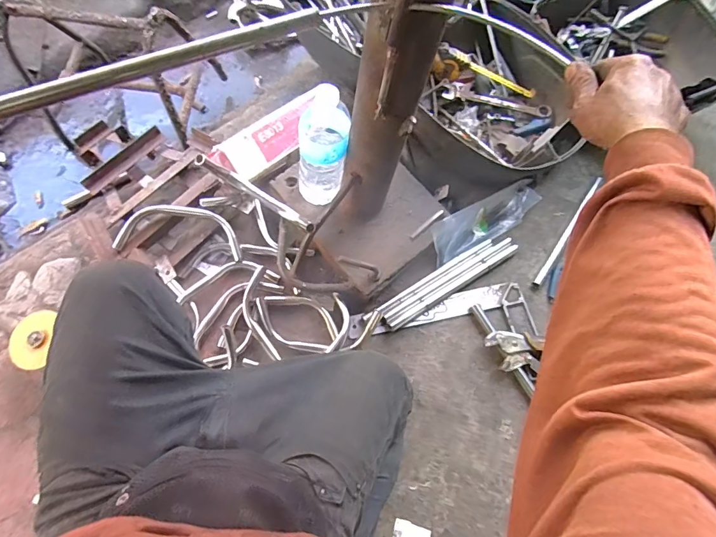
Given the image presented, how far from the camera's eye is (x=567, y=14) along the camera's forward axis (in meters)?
1.018

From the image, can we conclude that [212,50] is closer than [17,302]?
Yes

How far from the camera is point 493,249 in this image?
85.8cm

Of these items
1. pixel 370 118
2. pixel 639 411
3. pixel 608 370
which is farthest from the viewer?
pixel 370 118

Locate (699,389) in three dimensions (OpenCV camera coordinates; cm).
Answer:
(19.2, 6.8, 24.9)

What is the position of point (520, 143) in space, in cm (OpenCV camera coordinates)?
(35.5, -27.6, 94.5)

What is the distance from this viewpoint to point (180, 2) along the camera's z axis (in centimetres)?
119.1

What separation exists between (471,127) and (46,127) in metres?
1.059

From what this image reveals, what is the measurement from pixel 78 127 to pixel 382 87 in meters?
0.958

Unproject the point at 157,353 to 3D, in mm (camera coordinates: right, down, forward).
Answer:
(-248, 105, 501)

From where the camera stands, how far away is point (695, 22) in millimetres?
979

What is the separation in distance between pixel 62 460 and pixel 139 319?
16.5cm

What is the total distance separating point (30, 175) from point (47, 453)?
860 mm

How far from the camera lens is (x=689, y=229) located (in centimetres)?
30.7

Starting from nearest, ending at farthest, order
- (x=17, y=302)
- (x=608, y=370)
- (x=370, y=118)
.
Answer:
(x=608, y=370) < (x=370, y=118) < (x=17, y=302)

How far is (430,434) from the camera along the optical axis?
748 mm

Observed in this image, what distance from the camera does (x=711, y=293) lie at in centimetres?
28.2

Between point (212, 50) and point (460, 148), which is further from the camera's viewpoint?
point (460, 148)

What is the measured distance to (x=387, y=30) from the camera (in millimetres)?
440

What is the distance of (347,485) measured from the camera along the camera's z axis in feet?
1.739

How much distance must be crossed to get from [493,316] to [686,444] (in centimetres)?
59.0

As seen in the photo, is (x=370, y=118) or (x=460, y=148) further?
(x=460, y=148)

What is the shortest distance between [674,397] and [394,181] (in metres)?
0.638
